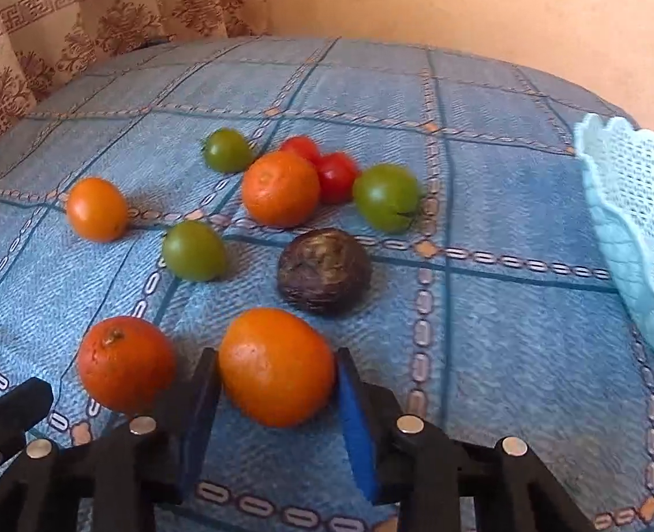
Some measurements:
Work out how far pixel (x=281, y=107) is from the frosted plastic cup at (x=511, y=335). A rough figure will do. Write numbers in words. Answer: no frosted plastic cup visible
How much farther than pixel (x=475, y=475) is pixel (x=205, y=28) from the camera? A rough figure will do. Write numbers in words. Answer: fifty-six centimetres
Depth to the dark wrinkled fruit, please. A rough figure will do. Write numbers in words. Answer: fourteen centimetres
